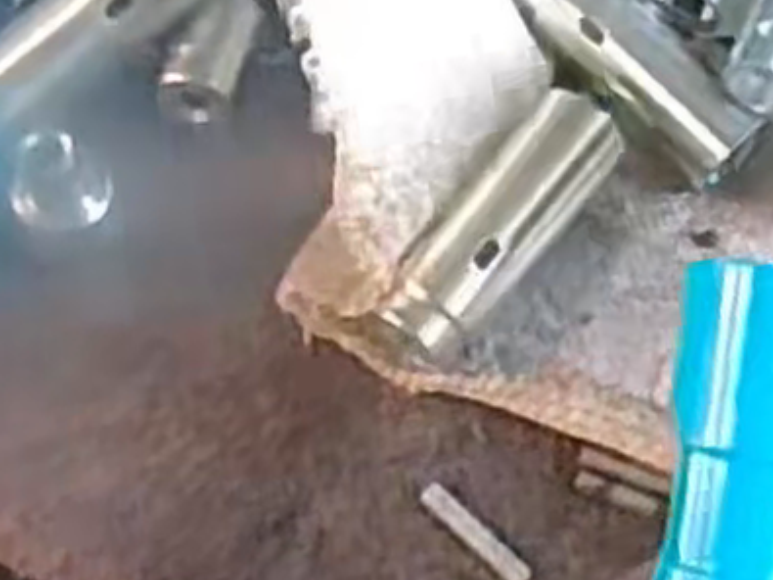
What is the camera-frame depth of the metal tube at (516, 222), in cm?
34.9
